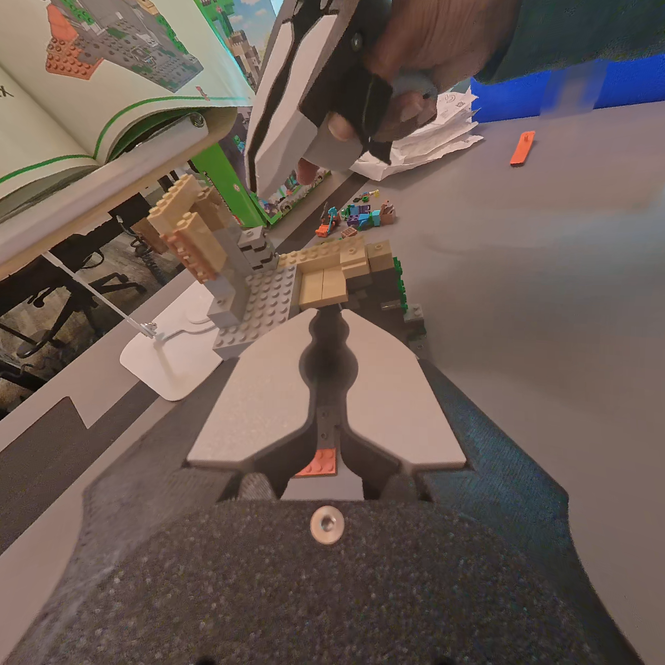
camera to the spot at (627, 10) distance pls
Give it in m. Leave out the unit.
0.147
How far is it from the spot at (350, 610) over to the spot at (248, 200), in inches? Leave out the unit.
18.6
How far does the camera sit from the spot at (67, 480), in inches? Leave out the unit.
10.3
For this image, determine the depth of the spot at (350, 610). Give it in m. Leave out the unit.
0.040
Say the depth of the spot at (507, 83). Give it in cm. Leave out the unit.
41.7
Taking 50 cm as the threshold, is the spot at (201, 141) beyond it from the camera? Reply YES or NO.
NO
